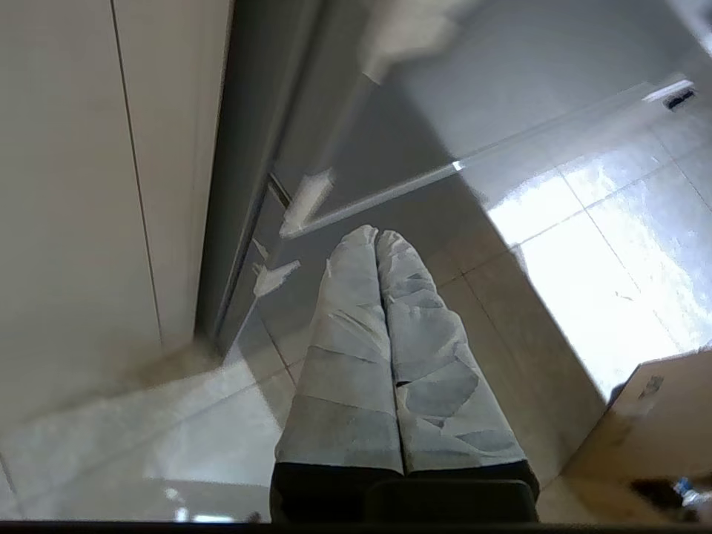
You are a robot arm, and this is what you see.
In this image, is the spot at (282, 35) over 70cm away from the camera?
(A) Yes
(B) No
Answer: B
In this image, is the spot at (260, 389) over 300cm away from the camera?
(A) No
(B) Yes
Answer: A
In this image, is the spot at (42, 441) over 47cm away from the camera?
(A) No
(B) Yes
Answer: B
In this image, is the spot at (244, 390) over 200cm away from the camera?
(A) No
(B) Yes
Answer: A
